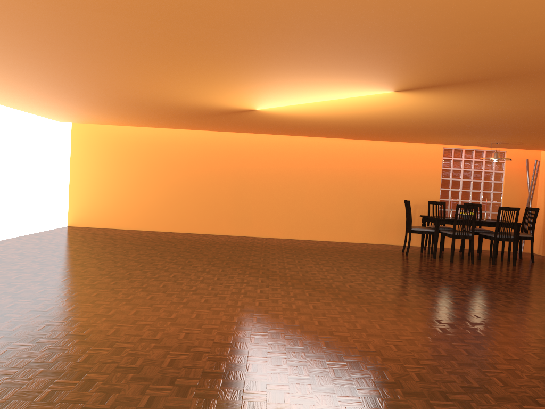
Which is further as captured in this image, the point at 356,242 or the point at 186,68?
the point at 356,242

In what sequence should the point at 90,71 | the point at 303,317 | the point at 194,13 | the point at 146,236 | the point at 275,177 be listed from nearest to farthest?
1. the point at 194,13
2. the point at 303,317
3. the point at 90,71
4. the point at 146,236
5. the point at 275,177

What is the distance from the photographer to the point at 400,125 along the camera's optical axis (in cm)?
564

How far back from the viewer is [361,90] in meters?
3.77

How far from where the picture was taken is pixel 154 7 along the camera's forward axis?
2.17 metres

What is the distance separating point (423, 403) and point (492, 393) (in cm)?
40

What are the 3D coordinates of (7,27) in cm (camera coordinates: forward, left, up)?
(262, 147, 98)

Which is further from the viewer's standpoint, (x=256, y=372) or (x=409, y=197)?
(x=409, y=197)

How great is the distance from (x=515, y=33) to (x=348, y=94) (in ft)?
5.87

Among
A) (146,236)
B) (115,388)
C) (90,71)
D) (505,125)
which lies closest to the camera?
(115,388)

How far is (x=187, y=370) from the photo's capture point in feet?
7.56

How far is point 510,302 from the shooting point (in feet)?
13.9

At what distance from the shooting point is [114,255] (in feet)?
17.8

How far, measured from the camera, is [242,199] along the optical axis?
805 centimetres

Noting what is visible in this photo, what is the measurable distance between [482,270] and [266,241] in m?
3.19

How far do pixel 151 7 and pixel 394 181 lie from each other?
645 cm

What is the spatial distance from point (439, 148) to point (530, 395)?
247 inches

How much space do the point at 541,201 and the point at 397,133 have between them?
3332 mm

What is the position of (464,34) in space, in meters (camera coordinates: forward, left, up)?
(2.30, -0.94, 0.83)

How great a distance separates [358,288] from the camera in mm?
4432

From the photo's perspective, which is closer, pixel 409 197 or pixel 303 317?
pixel 303 317

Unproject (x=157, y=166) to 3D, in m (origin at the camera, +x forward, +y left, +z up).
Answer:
(8.03, 1.96, 0.64)

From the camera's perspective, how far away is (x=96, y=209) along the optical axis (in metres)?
8.06
